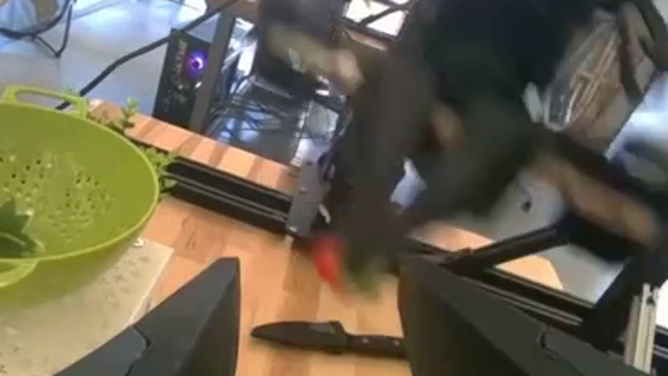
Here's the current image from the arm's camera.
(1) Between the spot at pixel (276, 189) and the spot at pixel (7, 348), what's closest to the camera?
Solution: the spot at pixel (7, 348)
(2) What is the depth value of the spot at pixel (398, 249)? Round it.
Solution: around 8 inches
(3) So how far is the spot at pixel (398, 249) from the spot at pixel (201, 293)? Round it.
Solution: around 5 inches
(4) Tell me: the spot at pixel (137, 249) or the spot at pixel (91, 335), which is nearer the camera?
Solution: the spot at pixel (91, 335)
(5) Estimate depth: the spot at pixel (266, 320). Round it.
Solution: around 22 inches
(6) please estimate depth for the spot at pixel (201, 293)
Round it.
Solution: around 3 inches
